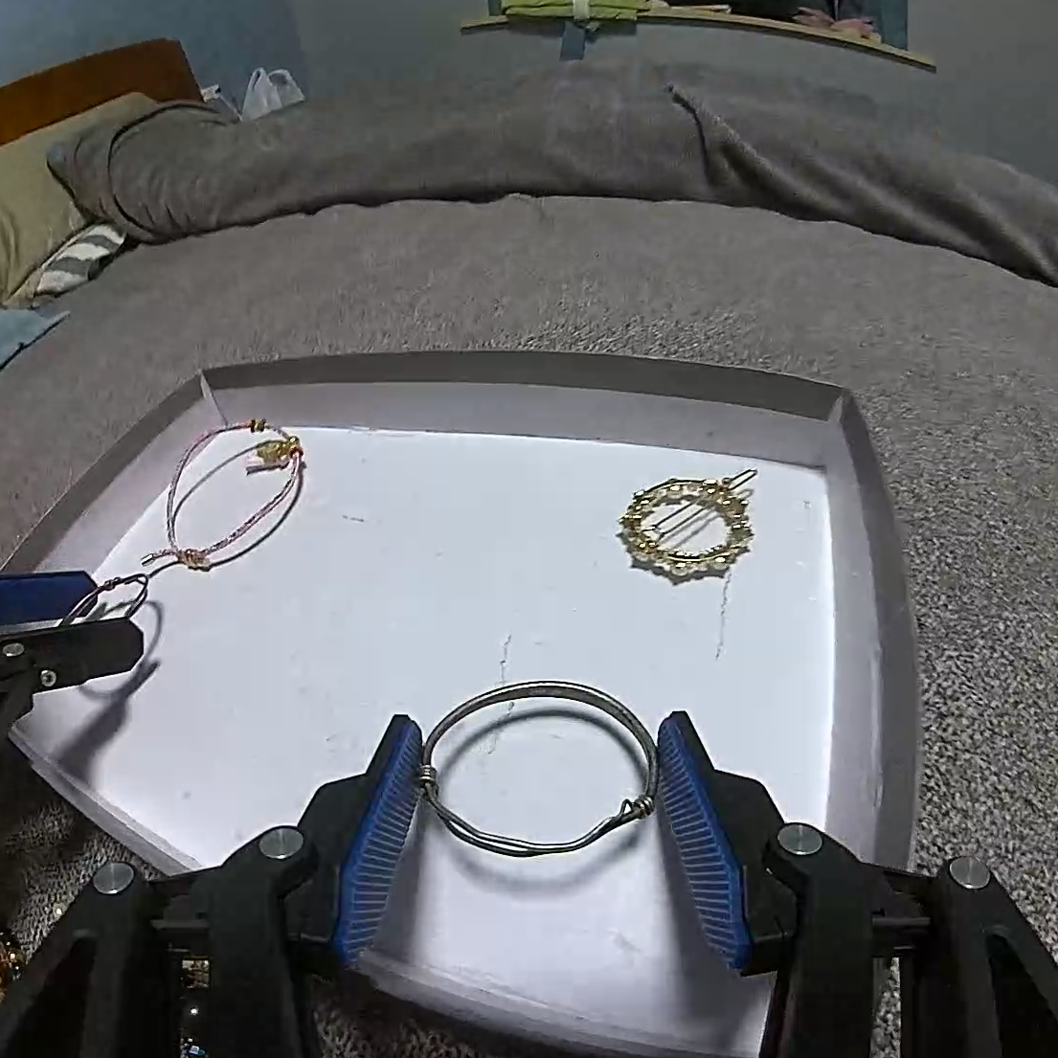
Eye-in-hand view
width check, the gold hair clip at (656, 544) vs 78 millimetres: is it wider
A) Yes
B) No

B) No

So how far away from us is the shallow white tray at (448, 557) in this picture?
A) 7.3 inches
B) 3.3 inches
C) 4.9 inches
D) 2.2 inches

A) 7.3 inches

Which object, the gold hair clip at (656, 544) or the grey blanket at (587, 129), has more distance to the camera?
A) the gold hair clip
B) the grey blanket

B) the grey blanket

